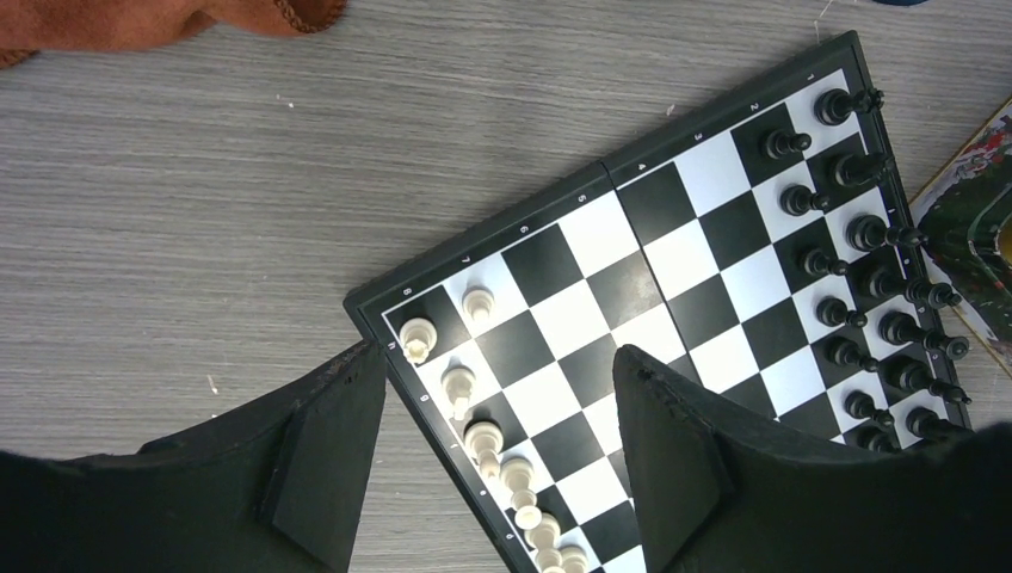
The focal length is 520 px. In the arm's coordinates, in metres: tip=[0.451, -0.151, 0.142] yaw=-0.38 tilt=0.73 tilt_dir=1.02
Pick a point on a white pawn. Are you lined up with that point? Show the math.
White pawn: at (419, 328)
Where the gripper would land if lowered straight down: (468, 294)
Offset right in the image ≈ -0.023 m
Offset up in the image ≈ -0.015 m
Image right, in the arm's axes = (cos(yaw), sin(yaw)) = (cos(-0.38), sin(-0.38)) = (0.929, -0.371)
Image up, in the arm's axes = (-sin(yaw), cos(yaw)) = (0.371, 0.929)
Move = offset right × image right + offset up × image up = -0.023 × (0.929, -0.371) + (-0.015) × (0.371, 0.929) = (-0.027, -0.005) m
New position = tip + move = (0.451, -0.151) + (-0.027, -0.005) = (0.424, -0.156) m
Length of the move = √((-0.027)² + (-0.005)²) = 0.027 m
Lined up (within 0.02 m)? 0.027 ≥ 0.02, so no
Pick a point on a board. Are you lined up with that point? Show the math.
Board: at (641, 257)
Where the gripper would land if lowered straight down: (468, 294)
Offset right in the image ≈ 0.087 m
Offset up in the image ≈ 0.016 m
Image right, in the arm's axes = (cos(yaw), sin(yaw)) = (cos(-0.38), sin(-0.38)) = (0.929, -0.371)
Image up, in the arm's axes = (-sin(yaw), cos(yaw)) = (0.371, 0.929)
Move = offset right × image right + offset up × image up = 0.087 × (0.929, -0.371) + 0.016 × (0.371, 0.929) = (0.087, -0.017) m
New position = tip + move = (0.451, -0.151) + (0.087, -0.017) = (0.538, -0.168) m
Length of the move = √(0.087² + (-0.017)²) = 0.089 m
Lined up (within 0.02 m)? 0.089 ≥ 0.02, so no
